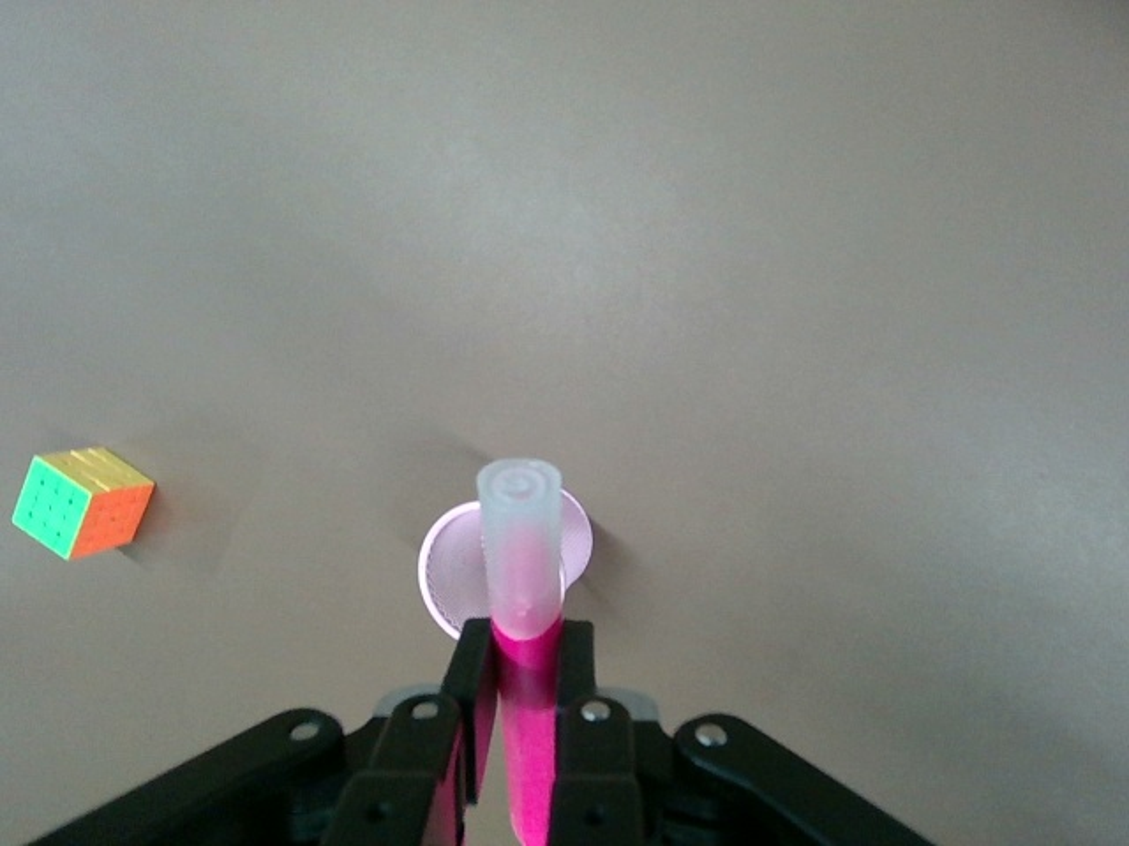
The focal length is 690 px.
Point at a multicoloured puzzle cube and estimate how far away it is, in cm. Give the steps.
Pixel: (83, 501)
Endpoints: (60, 554), (104, 448)
Span in pixels = √((104 − 60)² + (554 − 448)²) = 115 px
Real span ≈ 9.0 cm
Distance from the camera = focal length × real span ÷ span in pixels = 690 × 9.0 ÷ 115 = 54.0 cm
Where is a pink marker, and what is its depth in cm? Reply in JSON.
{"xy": [519, 489], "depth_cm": 13.0}
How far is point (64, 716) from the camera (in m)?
0.60
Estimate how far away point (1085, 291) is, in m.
0.40
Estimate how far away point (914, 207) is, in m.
0.41
